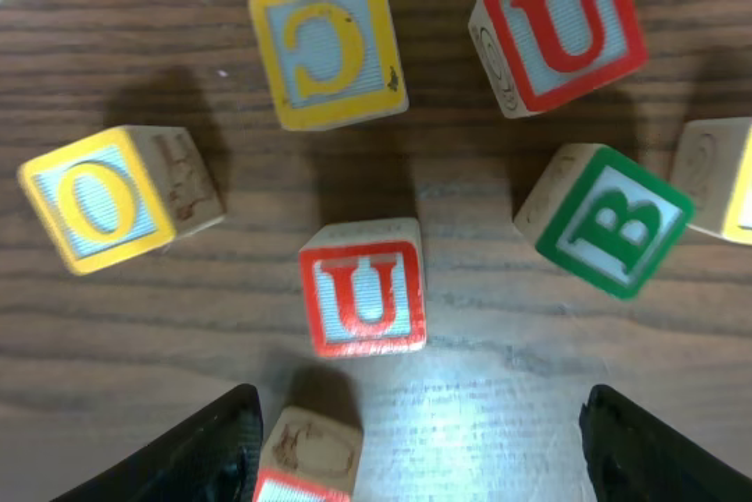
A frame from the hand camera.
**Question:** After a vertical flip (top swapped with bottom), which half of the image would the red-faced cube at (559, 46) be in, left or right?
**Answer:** right

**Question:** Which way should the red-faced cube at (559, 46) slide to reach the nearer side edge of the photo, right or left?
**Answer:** right

